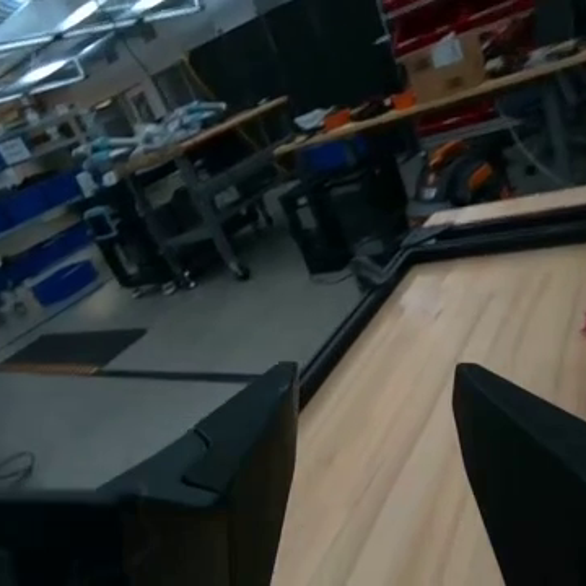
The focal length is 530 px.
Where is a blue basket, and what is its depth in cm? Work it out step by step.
Position in the image: (67, 282)
Opposite edges: (36, 299), (94, 266)
Size in the image = sqrt((94 - 36)^2 + (299 - 266)^2) = 67 px
Physical size: about 56.4 cm
Depth = focal length * physical size / size in the image = 530 * 56.4 / 67 = 446.1 cm
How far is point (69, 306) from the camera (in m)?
4.819
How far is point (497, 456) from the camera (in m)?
0.086
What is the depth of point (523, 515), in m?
0.078
